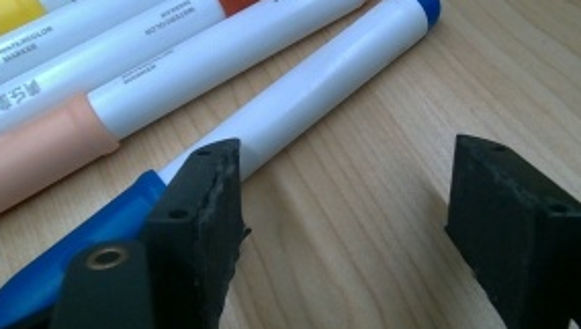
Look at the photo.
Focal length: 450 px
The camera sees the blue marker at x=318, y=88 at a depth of 12 centimeters.
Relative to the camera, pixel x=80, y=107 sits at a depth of 11 centimeters.
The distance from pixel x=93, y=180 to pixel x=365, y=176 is 7 centimeters.
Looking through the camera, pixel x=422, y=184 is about 11 centimeters away.
